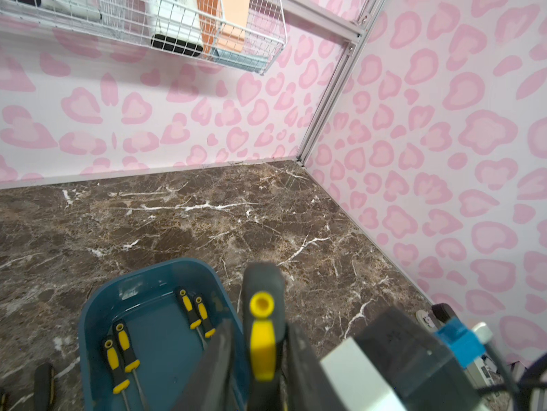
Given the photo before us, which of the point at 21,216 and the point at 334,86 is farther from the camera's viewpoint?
the point at 334,86

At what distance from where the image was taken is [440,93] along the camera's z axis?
563 millimetres

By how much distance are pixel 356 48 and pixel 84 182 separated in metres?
0.748

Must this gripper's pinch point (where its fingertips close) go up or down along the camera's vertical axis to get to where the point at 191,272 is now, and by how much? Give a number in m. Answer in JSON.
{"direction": "down", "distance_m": 0.046}

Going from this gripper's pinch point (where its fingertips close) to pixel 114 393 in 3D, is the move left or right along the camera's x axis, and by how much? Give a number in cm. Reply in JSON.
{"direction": "left", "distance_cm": 17.6}

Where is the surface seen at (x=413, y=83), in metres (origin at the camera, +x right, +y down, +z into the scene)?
(0.348, -0.286, 0.599)

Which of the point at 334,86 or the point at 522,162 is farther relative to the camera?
the point at 334,86

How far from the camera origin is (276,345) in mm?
74

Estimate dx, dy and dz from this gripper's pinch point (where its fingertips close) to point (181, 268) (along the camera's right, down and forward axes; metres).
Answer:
(-0.133, 0.038, 0.240)

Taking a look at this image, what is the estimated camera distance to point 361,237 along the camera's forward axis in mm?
646

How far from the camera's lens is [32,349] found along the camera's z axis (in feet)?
0.827

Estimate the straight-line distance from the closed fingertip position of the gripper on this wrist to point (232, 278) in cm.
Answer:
33.4

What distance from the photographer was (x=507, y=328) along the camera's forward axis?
1.796 ft

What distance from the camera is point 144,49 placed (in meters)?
0.399

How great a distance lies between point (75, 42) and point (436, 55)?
726 mm

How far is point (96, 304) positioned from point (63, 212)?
218mm

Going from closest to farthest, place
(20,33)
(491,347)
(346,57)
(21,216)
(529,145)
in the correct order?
(491,347), (20,33), (21,216), (529,145), (346,57)

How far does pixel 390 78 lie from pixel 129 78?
2.064 ft

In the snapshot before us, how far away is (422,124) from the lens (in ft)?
1.970

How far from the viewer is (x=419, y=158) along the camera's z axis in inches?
24.34

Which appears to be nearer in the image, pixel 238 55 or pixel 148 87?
pixel 238 55

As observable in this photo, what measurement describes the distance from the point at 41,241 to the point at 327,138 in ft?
2.542

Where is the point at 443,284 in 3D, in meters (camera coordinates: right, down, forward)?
(0.436, 0.192, 0.627)

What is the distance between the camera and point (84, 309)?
24.4 centimetres

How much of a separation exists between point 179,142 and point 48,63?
25.7 centimetres

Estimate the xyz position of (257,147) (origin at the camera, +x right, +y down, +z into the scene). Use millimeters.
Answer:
(-55, -173, 726)

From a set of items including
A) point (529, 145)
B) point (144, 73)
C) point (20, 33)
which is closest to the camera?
point (20, 33)
